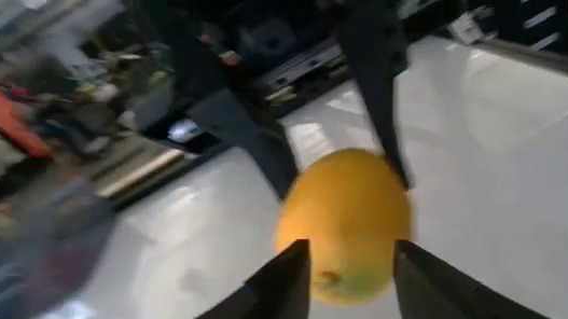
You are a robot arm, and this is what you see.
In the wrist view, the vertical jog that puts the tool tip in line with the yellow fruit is 0.9 centimeters up.
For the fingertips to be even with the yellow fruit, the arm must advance 2.0 centimeters.
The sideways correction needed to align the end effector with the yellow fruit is 0.2 centimeters to the left.
